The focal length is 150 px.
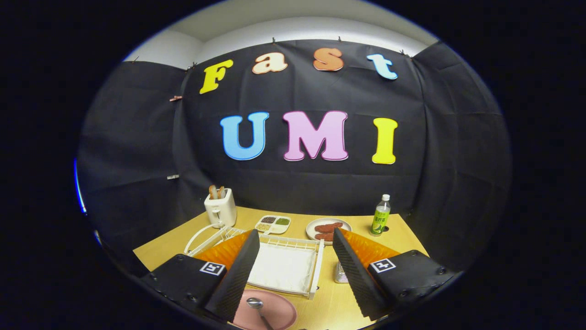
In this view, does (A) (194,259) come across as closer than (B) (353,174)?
Yes

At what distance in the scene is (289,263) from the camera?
0.41 meters

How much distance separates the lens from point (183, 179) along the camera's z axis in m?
0.85

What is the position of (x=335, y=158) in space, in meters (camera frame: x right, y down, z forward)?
(0.208, -0.077, 0.781)

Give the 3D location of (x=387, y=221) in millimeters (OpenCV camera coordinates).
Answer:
(471, 300, 632)

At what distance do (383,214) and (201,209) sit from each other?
1138 millimetres

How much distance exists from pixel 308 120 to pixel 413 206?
98.6 cm

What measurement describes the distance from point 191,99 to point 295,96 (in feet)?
2.62

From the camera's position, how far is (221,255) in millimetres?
84

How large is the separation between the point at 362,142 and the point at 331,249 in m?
0.63

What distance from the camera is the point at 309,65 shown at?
69.7 centimetres

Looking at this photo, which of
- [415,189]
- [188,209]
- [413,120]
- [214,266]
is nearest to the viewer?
[214,266]

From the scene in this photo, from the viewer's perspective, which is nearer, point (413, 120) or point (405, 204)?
point (413, 120)

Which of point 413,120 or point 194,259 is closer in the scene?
point 194,259

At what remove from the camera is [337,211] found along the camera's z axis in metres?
0.84

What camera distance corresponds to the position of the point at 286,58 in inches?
27.56

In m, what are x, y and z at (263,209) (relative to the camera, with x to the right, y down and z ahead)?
(-0.207, 0.272, 0.888)

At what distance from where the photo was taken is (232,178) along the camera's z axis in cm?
86.9

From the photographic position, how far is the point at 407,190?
780 mm

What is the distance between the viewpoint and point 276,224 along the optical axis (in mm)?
662

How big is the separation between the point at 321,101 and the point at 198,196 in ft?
3.56

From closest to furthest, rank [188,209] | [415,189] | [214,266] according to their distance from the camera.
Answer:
[214,266], [415,189], [188,209]

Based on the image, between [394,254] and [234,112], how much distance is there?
96.8 cm
